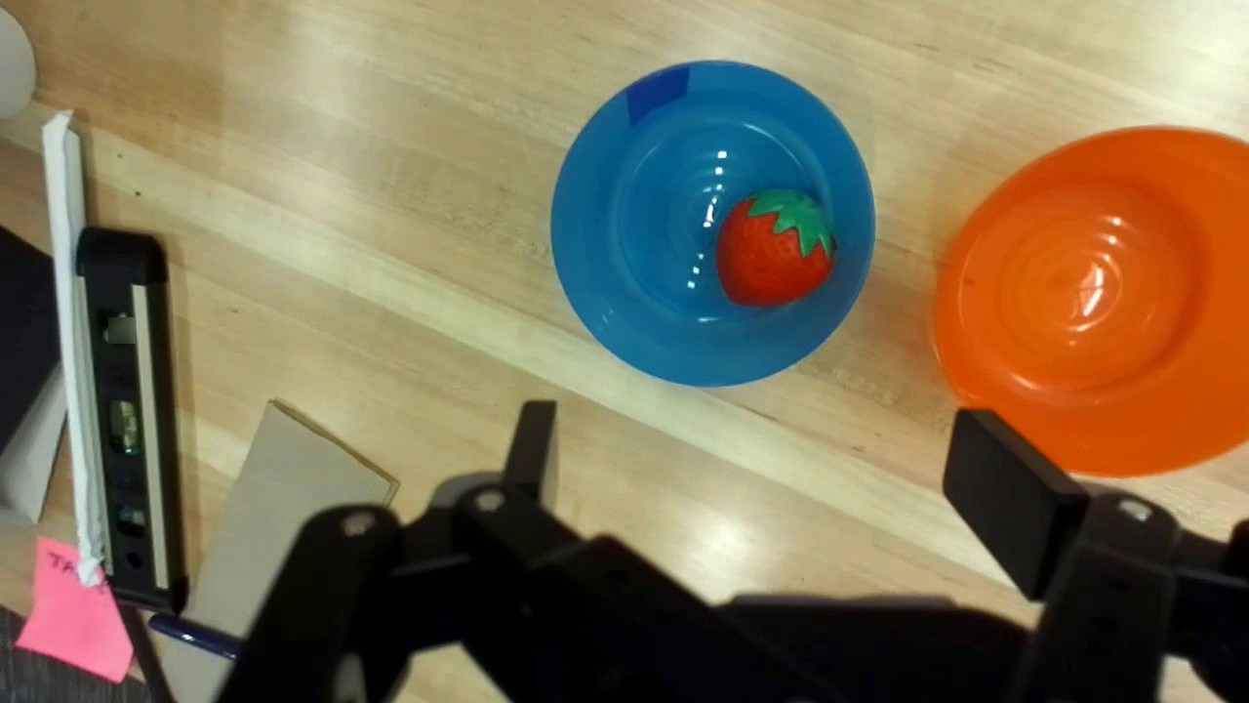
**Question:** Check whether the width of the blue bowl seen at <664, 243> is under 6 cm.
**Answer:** No.

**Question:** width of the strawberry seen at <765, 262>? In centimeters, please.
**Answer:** roughly 4.4 cm

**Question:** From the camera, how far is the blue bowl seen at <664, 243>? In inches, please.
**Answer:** That's 12.4 in.

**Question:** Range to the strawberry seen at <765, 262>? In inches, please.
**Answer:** Somewhere near 10.5 in.

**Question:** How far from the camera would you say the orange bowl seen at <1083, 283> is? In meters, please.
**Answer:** 0.283 m from the camera.

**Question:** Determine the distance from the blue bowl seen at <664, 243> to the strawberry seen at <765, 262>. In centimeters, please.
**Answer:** Best guess: 6.2 cm.

